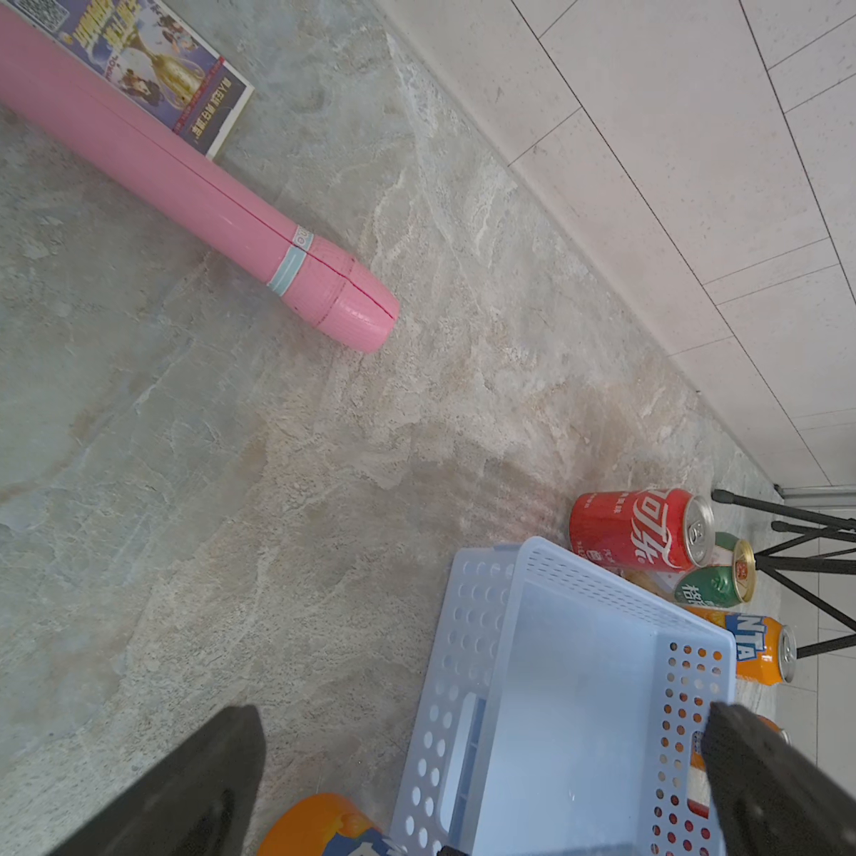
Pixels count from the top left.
At full length, the red can seen at column 650, row 530 measures close to 11.7 centimeters.
Relative to the camera, the orange can seen at column 322, row 827 sits at a depth of 24.3 centimeters.
